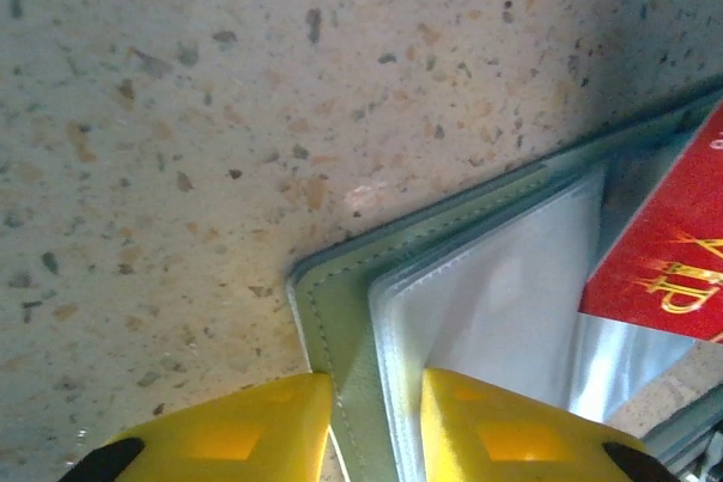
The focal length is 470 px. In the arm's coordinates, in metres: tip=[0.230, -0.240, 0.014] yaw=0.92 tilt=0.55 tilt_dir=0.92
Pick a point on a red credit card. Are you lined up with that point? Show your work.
Red credit card: at (672, 275)
Where the gripper would land: (364, 383)
Offset right in the image ≈ 0.060 m
Offset up in the image ≈ 0.019 m
Image right, in the arm's axes = (cos(yaw), sin(yaw)) = (cos(0.92), sin(0.92)) = (0.606, 0.796)
Image up, in the arm's axes = (-sin(yaw), cos(yaw)) = (-0.796, 0.606)
Move = offset right × image right + offset up × image up = 0.060 × (0.606, 0.796) + 0.019 × (-0.796, 0.606) = (0.021, 0.059) m
New position = tip + move = (0.230, -0.240) + (0.021, 0.059) = (0.251, -0.181) m
Distance to move = √(0.021² + 0.059²) = 0.063 m
Lined up (within 0.02 m)? 0.063 ≥ 0.02, so no
